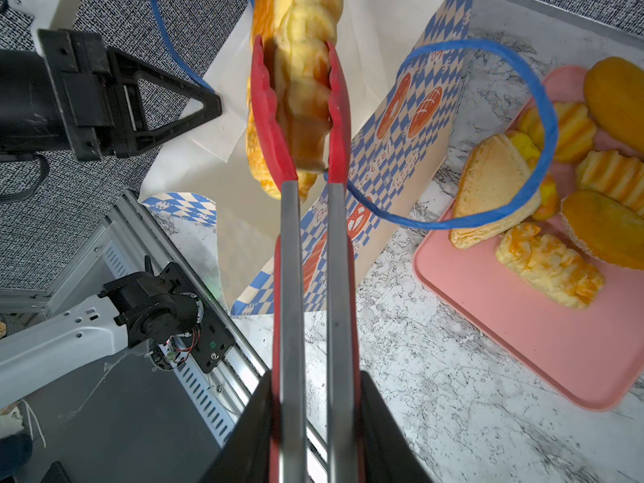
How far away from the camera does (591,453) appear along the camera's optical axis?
327 mm

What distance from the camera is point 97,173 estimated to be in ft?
1.747

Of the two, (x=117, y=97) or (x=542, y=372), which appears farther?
(x=542, y=372)

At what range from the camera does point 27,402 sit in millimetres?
536

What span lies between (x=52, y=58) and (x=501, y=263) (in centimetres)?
48.2

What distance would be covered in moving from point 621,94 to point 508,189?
6.81 inches

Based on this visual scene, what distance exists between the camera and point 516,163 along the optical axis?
34.8 cm

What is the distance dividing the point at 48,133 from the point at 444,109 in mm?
334

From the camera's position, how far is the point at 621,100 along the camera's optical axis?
13.36 inches

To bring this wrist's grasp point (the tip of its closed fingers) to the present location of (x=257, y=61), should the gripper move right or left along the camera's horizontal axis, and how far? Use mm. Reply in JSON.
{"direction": "left", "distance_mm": 28}

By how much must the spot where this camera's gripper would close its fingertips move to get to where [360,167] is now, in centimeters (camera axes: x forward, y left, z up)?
(11.2, -3.2, 10.1)

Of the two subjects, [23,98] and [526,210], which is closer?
[23,98]

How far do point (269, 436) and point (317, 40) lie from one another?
0.501 feet

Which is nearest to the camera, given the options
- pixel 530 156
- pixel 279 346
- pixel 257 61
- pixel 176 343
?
pixel 279 346

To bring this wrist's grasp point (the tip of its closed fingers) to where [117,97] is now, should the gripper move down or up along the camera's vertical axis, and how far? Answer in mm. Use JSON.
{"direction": "up", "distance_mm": 134}

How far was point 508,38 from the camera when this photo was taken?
44.7 centimetres

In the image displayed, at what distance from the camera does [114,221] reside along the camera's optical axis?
23.16 inches

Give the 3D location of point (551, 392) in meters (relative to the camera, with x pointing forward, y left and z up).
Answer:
(0.346, -0.284, -0.175)

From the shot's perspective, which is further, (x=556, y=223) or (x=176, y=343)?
(x=176, y=343)

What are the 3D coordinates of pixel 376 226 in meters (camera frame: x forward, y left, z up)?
(0.329, -0.066, 0.018)

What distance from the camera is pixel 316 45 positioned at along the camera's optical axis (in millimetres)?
129

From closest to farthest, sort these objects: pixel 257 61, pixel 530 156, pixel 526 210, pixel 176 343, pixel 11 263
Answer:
pixel 257 61 → pixel 526 210 → pixel 530 156 → pixel 176 343 → pixel 11 263

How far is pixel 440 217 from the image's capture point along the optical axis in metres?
0.417

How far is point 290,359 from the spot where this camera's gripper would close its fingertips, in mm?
20

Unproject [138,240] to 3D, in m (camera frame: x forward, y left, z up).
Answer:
(0.560, 0.386, 0.003)

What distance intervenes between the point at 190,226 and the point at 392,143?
17.68 inches
